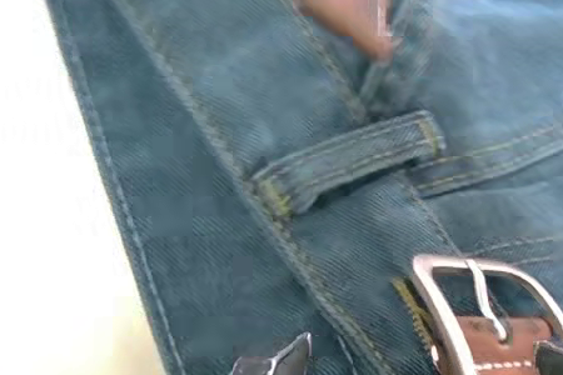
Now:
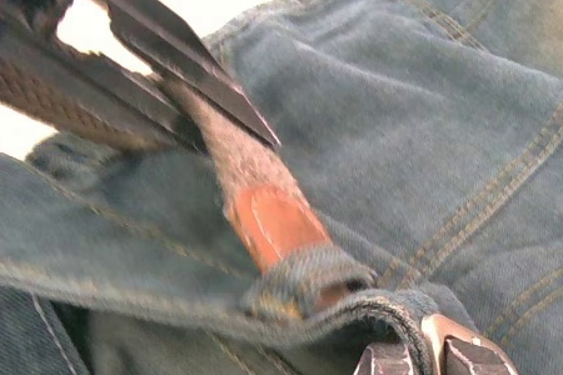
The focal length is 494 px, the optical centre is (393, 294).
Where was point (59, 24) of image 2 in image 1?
out of view
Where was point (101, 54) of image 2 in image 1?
out of view
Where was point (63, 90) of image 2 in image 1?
out of view
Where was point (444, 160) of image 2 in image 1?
out of view
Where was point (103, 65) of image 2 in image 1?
out of view
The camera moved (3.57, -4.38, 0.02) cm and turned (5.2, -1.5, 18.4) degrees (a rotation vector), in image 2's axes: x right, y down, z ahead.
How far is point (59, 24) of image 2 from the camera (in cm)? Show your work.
Match in image 1: out of view, so can't triangulate
Depth ≈ 14.0 cm
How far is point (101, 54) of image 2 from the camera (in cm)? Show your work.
Match in image 1: out of view, so can't triangulate
Depth ≈ 14.5 cm
